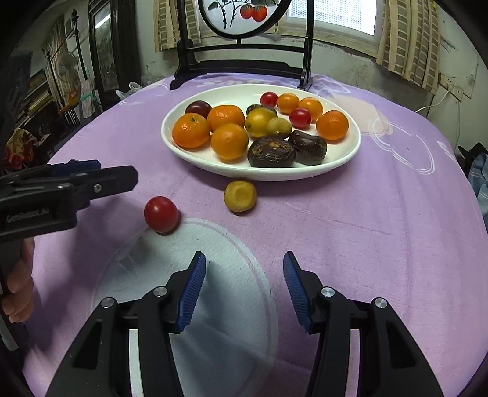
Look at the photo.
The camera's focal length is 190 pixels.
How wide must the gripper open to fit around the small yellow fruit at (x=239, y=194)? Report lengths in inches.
1.0 in

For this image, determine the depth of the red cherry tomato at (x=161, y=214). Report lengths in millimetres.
137 mm

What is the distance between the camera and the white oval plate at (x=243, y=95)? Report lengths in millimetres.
292 mm

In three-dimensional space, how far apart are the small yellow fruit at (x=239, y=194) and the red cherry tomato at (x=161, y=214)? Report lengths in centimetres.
6.4 cm

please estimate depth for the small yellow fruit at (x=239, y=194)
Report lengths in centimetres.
14.8 cm

